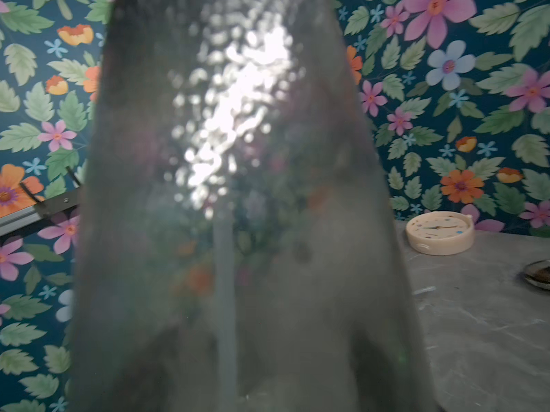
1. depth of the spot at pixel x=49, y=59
Approx. 445 mm
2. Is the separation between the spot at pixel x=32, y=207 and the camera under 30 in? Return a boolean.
True
